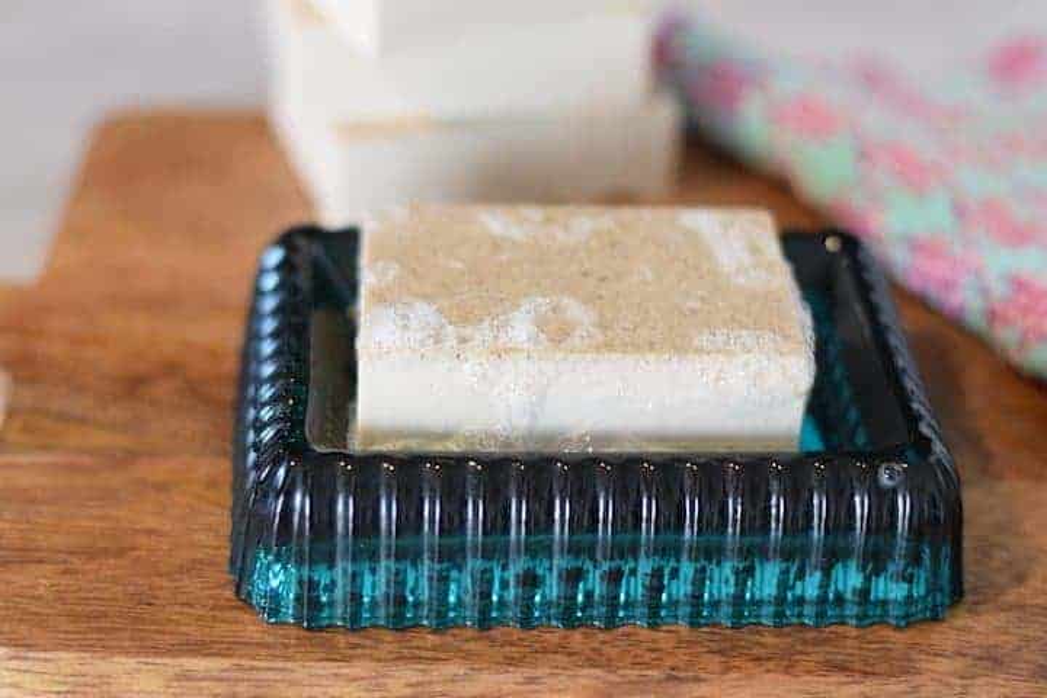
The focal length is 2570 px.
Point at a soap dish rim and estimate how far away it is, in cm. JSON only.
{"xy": [300, 458], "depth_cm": 43.6}
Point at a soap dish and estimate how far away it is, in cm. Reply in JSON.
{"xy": [591, 506], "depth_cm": 43.4}
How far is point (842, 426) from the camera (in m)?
0.48
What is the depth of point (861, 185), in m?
0.56
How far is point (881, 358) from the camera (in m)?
0.47
